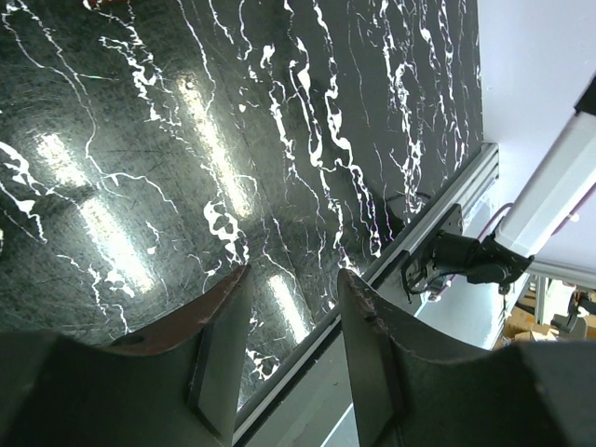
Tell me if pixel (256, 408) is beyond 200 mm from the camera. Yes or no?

Yes

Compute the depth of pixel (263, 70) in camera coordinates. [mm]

310

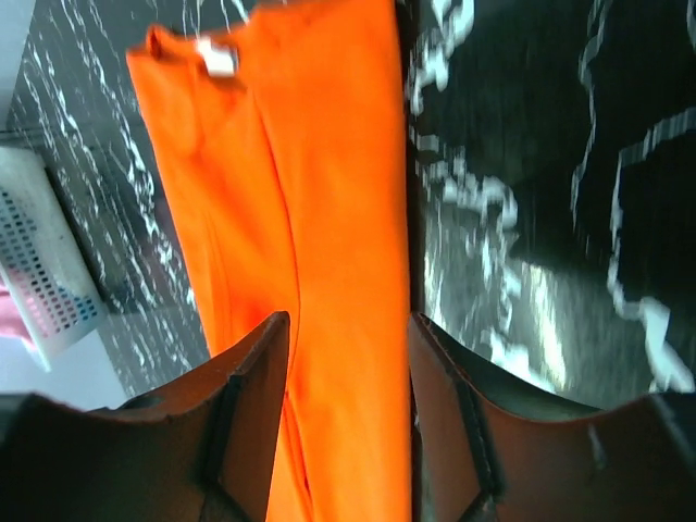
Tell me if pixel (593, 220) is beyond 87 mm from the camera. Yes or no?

Yes

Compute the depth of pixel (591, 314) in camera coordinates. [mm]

148

